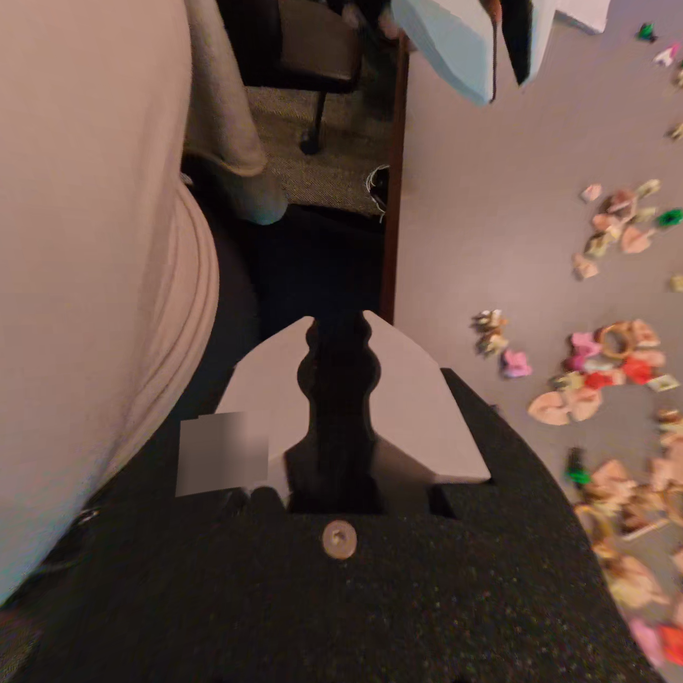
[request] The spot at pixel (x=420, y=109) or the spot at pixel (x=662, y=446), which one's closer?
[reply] spot at pixel (x=662, y=446)
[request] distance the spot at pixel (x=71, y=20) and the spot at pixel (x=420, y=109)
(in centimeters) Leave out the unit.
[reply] 16.6
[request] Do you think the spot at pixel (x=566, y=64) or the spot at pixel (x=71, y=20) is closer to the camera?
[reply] spot at pixel (x=71, y=20)
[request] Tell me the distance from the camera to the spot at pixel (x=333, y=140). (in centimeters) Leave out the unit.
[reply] 101.0
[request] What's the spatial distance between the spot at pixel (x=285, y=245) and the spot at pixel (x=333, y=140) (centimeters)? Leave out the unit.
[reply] 95.9
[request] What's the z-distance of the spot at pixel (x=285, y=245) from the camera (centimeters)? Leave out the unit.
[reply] 27.5
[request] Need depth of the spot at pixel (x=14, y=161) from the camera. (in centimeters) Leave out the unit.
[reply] 7.0
